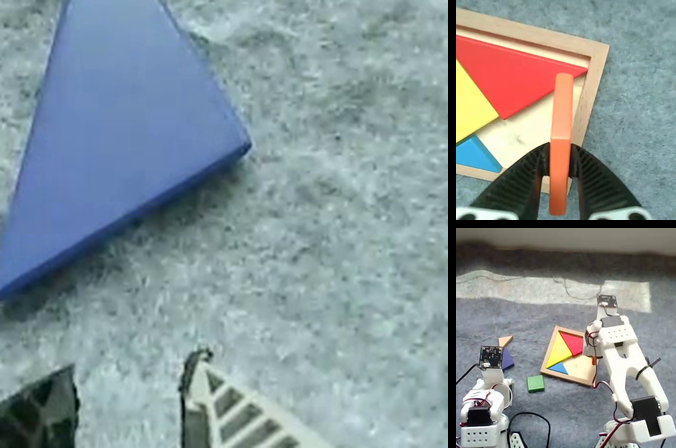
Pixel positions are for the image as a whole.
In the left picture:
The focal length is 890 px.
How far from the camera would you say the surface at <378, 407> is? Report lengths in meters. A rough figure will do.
Its depth is about 0.14 meters.
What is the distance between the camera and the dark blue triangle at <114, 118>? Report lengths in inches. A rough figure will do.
The depth is 5 inches.
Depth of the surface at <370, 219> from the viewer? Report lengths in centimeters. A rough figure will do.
The surface at <370, 219> sits about 15 centimeters away.
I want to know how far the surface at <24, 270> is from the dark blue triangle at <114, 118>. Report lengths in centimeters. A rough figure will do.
Roughly 3 centimeters in a straight line.
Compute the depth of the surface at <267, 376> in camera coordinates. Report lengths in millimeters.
It's about 139 millimeters away.
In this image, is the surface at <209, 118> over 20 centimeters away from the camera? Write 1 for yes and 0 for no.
0
